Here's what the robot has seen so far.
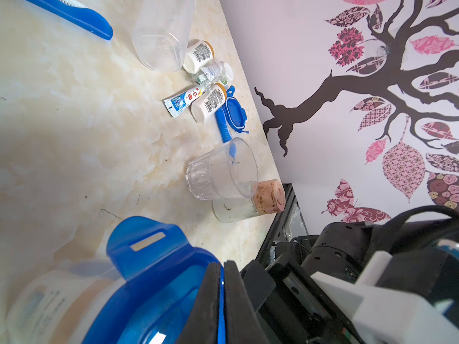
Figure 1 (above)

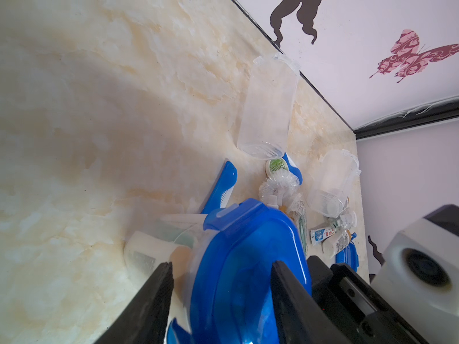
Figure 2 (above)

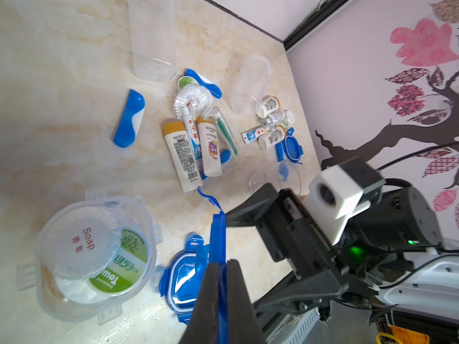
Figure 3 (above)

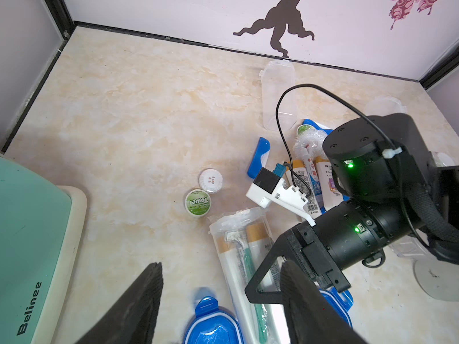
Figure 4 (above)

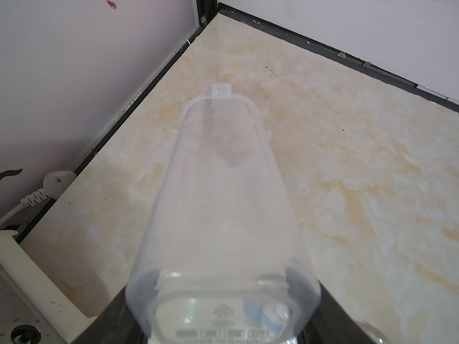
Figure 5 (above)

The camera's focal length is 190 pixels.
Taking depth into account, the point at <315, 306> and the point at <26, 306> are 8.9 inches apart.
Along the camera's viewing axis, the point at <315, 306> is 2.8 inches out.
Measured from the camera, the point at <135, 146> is 9.9 inches away.
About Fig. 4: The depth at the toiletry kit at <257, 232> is 9.6 inches.
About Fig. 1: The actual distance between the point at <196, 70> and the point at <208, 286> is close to 13.8 inches.
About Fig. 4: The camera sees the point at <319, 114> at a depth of 20.4 inches.
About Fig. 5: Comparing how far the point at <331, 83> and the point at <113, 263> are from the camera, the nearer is the point at <113, 263>.
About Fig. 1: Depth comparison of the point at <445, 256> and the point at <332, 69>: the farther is the point at <332, 69>.
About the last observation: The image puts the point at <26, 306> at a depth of 6.1 inches.
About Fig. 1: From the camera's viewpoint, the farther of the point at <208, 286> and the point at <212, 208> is the point at <212, 208>.
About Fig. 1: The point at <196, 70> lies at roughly 13.7 inches from the camera.
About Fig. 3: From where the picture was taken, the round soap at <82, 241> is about 5.0 inches away.
